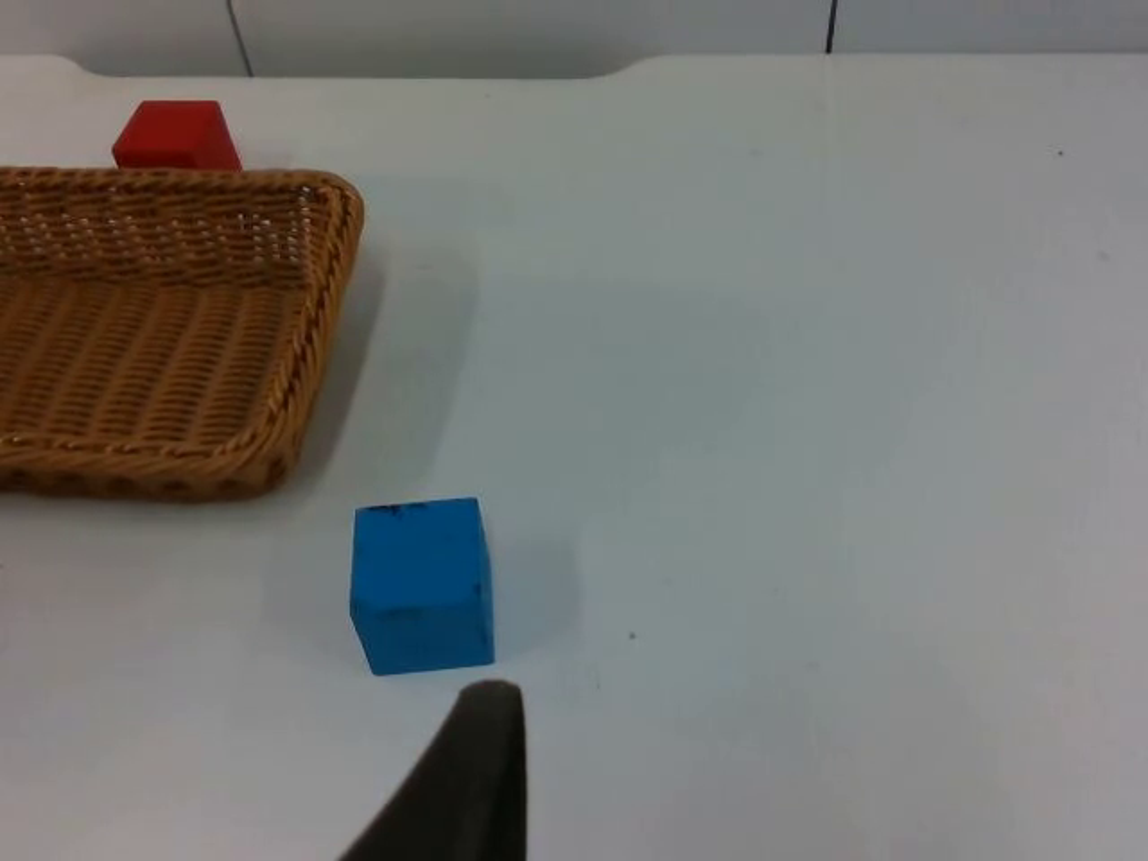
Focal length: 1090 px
(1) Hey, how wide's the blue cube seen at 420,564? Answer in centimetres.
Solution: 5.1
